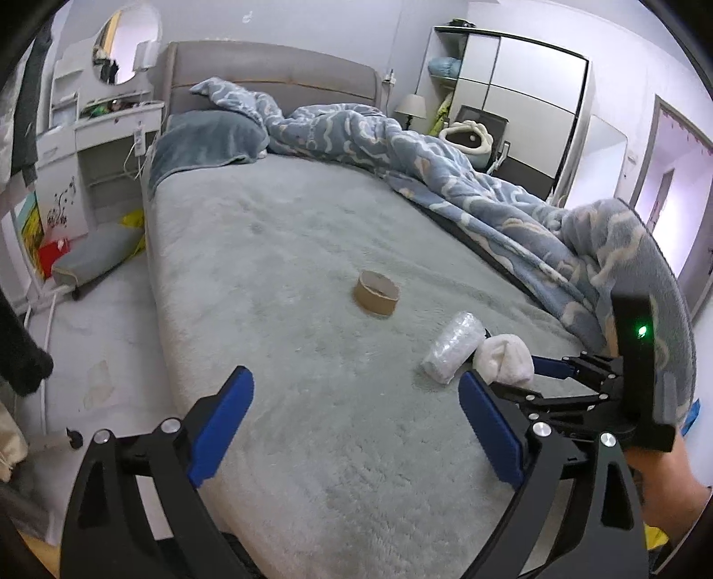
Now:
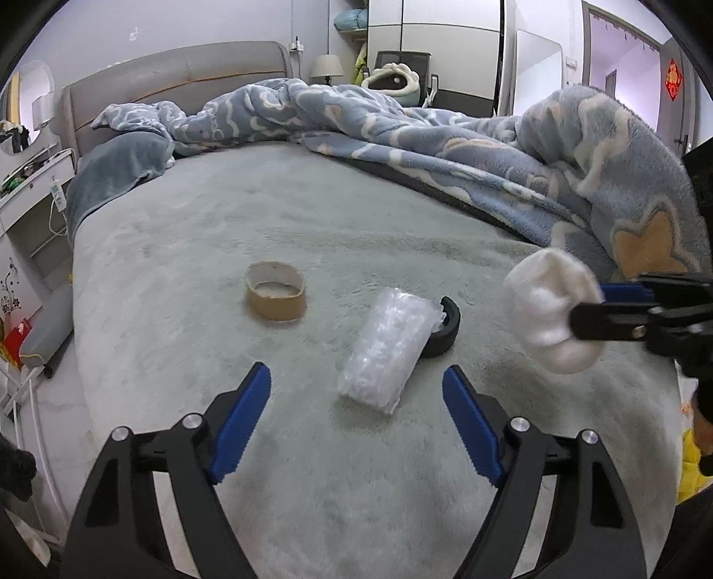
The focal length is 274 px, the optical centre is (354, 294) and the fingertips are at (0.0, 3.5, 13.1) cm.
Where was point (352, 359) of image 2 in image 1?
[438, 344]
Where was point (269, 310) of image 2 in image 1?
[371, 303]
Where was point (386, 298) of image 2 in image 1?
[463, 316]
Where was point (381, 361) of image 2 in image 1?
[456, 351]
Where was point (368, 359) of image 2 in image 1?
[449, 347]
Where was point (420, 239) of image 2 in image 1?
[472, 288]
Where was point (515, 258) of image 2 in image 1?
[533, 320]
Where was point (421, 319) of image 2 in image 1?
[479, 335]
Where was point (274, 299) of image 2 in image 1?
[380, 298]
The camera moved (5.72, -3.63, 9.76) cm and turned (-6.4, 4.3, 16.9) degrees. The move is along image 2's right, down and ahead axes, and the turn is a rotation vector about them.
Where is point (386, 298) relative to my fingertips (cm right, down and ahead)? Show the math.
In image 1: (463, 316)
Lens distortion: too large to triangulate
Depth by eye ≈ 15.2 cm
Right of the camera = (x - centre x) * depth / focal length = (386 - 354) * 15.2 / 274 = 1.8 cm
Down from the camera = (y - centre y) * depth / focal length = (298 - 294) * 15.2 / 274 = 0.2 cm
Offset = (right, down, depth) - fingertips = (1.8, 0.2, 15.2) - (0.0, 3.5, 13.1) = (1.8, -3.3, 2.1) cm
If I closed now, would that point be between the fingertips? no
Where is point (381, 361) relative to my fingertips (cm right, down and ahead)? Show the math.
In image 1: (456, 351)
Lens distortion: small
With the camera's turn undone = (456, 351) rotated by (6.4, -4.3, -16.9) degrees = (440, 291)
Disparity in y = 291 - 361 = -70 px
Pixels from centre = 291 - 294 = -3 px
Depth = (focal length * move down - pixels from centre * move ahead) / disparity = (274 * (-3.63) - (-3) * 9.76) / (-70) = (-994.62 - (-29.28)) / (-70) = -965.34 / (-70) = 13.8 cm
Right of the camera = (x - centre x) * depth / focal length = (381 - 354) * 13.8 / 274 = 1.4 cm
Down from the camera = (y - centre y) * depth / focal length = (361 - 294) * 13.8 / 274 = 3.4 cm
Offset = (right, down, depth) - fingertips = (1.4, 3.4, 13.8) - (0.0, 3.5, 13.1) = (1.4, -0.1, 0.7) cm
If I closed now, would that point be between the fingertips? maybe
